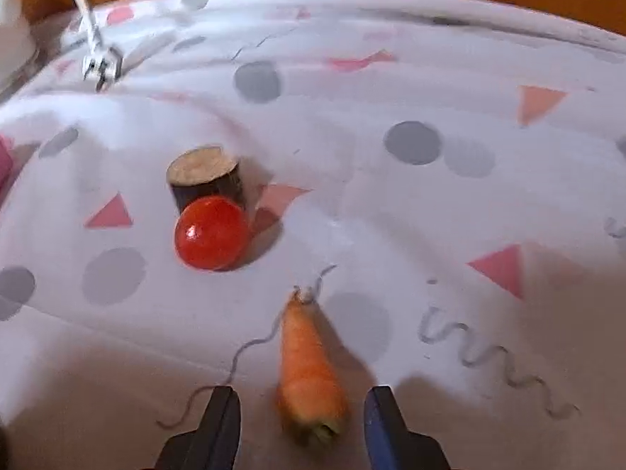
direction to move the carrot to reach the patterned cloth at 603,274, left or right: right
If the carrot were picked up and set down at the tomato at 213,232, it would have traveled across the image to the left.
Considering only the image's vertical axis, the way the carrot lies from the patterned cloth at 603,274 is down.
